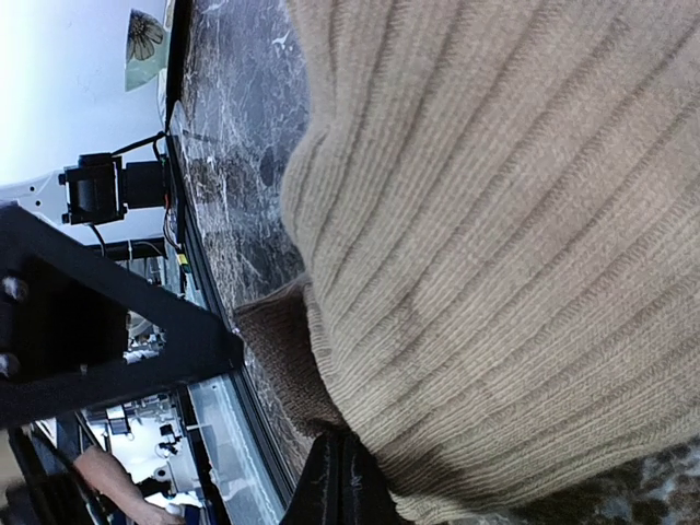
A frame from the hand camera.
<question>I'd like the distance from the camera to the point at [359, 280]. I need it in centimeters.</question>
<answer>~7.7cm</answer>
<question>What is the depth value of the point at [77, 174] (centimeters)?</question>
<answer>~35.1cm</answer>
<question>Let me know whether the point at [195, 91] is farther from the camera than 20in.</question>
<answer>no</answer>
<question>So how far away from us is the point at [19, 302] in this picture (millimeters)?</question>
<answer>~82mm</answer>
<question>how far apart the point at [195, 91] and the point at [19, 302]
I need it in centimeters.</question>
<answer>~26.3cm</answer>
